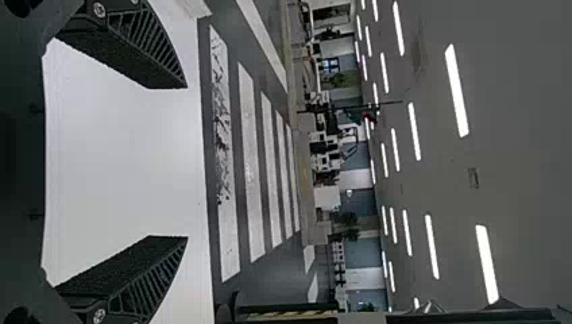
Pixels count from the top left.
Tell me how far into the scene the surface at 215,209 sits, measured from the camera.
roughly 2.35 meters
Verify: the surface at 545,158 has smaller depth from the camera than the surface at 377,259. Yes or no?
yes
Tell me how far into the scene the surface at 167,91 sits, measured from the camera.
roughly 0.52 meters
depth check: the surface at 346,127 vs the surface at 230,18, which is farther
the surface at 346,127
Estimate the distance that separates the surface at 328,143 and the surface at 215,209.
roughly 7.80 meters
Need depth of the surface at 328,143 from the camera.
roughly 9.86 meters
